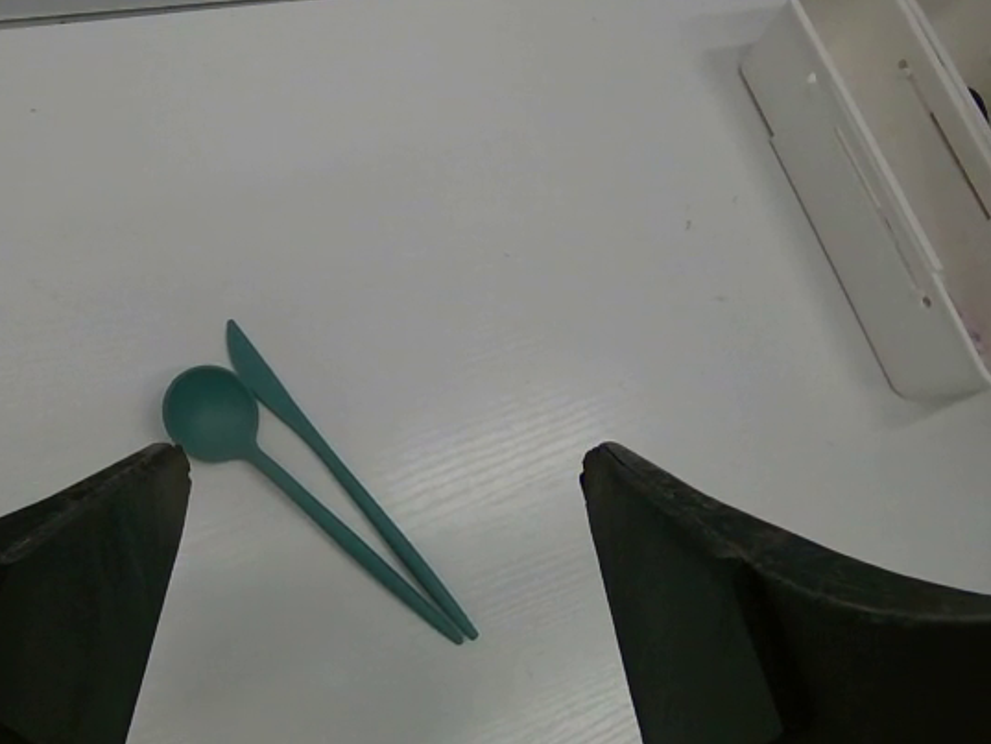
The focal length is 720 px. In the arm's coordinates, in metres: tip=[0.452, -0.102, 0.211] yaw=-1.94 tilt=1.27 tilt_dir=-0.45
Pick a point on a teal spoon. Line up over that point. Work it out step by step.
Teal spoon: at (209, 408)
Spot straight below the gripper: (295, 561)
Error right in the picture ~ -0.043 m
Error up in the picture ~ 0.064 m
Picture right, in the arm's axes = (cos(yaw), sin(yaw)) = (cos(-1.94), sin(-1.94)) = (-0.361, -0.933)
Picture up, in the arm's axes = (-sin(yaw), cos(yaw)) = (0.933, -0.361)
Move = error right * picture right + error up * picture up = -0.043 * (-0.361, -0.933) + 0.064 * (0.933, -0.361) = (0.075, 0.017) m
Goal = tip + move = (0.452, -0.102) + (0.075, 0.017) = (0.527, -0.085) m
Length of the move = sqrt(0.075**2 + 0.017**2) = 0.077 m
Already lined up (within 0.02 m)? 0.077 >= 0.02, so no
